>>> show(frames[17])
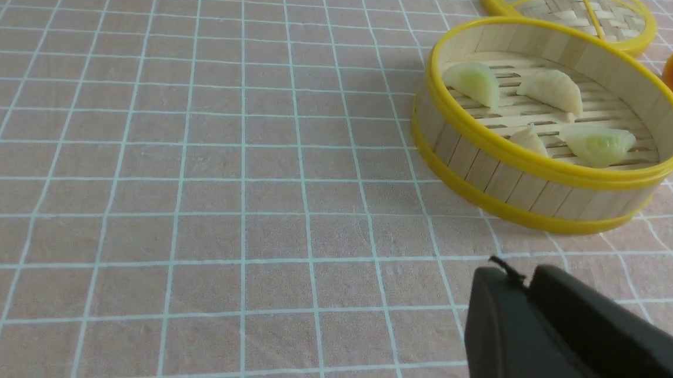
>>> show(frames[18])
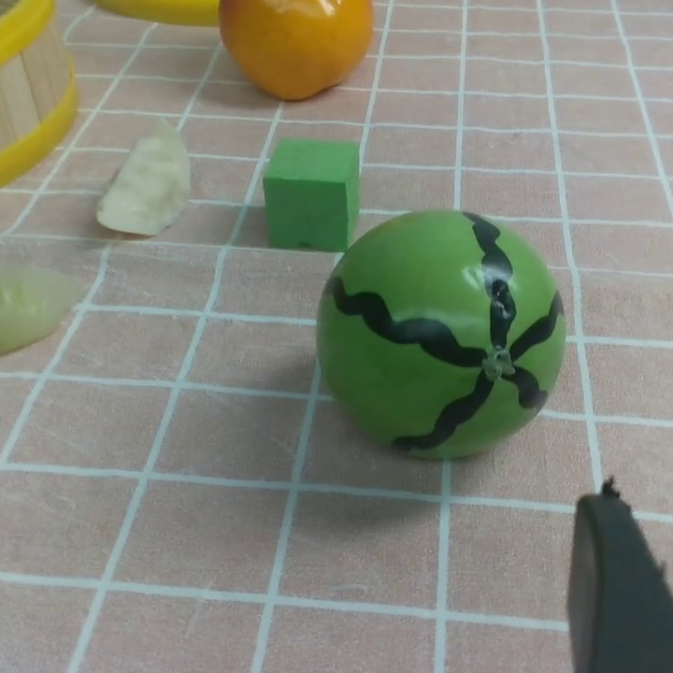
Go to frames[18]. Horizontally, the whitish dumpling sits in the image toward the left.
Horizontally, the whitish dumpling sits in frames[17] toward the right.
